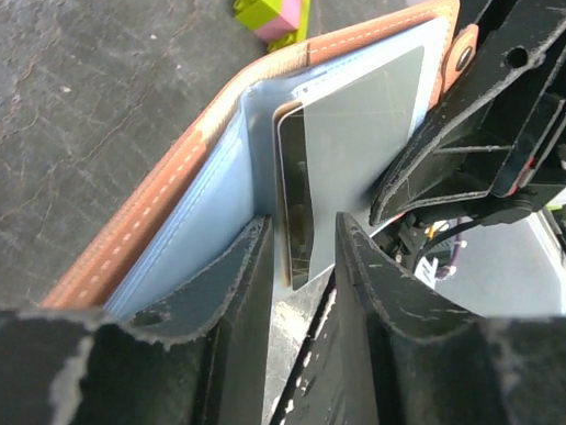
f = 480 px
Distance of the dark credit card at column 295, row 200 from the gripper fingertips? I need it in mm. ~17 mm
